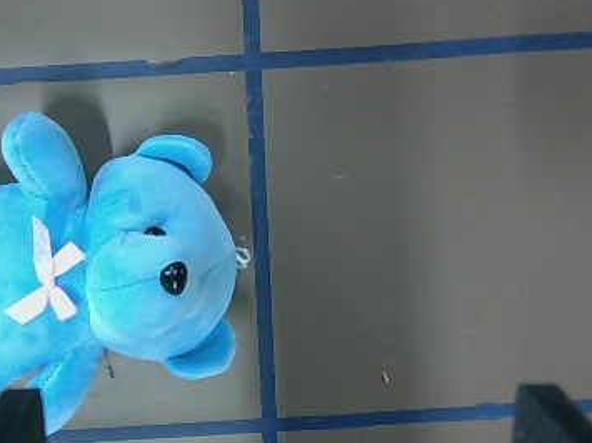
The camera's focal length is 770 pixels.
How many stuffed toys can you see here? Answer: Just one
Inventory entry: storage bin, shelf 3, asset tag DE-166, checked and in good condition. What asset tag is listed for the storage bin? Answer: DE-166
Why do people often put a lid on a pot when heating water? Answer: A lid traps heat and steam, so the water boils sooner.
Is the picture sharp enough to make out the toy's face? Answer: Yes, the toy's face is clear enough to make out its nose and an eye.
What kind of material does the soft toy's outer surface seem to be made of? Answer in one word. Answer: Plush
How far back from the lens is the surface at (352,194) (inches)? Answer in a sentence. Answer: Looking through the camera, the surface at (352,194) is about 19.0 inches away.
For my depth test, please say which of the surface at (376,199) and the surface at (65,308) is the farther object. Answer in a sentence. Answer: Of the surface at (376,199) and the surface at (65,308), the camera is farther from the surface at (376,199).
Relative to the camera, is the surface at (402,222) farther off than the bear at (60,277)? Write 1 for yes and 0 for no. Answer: 1
